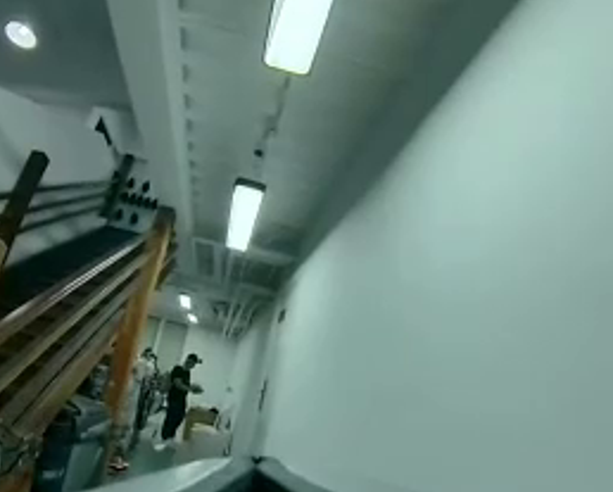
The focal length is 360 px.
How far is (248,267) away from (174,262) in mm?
835

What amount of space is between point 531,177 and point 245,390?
11.815ft

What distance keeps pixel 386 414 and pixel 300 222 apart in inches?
91.89

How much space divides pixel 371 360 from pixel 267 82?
146.8 cm

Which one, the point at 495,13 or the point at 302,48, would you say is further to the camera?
the point at 302,48

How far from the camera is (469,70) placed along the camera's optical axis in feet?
3.66

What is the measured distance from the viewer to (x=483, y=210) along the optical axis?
0.89m

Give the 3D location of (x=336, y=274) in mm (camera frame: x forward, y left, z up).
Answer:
(2100, -175, -164)

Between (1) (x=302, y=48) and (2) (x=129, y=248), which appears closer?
(1) (x=302, y=48)

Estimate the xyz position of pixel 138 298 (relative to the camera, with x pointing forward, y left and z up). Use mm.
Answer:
(2573, 1298, -392)

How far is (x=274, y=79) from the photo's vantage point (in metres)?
1.82

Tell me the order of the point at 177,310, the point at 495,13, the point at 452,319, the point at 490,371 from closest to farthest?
1. the point at 490,371
2. the point at 452,319
3. the point at 495,13
4. the point at 177,310

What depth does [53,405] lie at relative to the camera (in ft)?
4.97

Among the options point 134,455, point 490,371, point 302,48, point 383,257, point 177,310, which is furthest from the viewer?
point 177,310

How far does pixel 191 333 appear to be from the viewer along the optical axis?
12.957ft

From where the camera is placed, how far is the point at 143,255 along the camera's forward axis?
2545 millimetres

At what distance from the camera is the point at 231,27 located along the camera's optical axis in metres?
1.55

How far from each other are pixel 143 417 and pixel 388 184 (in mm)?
3169

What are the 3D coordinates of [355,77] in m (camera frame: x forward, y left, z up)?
(1.719, -0.249, 0.827)

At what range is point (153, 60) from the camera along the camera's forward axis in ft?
5.04

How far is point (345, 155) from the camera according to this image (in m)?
2.30

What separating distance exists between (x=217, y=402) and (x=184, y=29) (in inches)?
142.98

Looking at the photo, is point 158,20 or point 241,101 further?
point 241,101
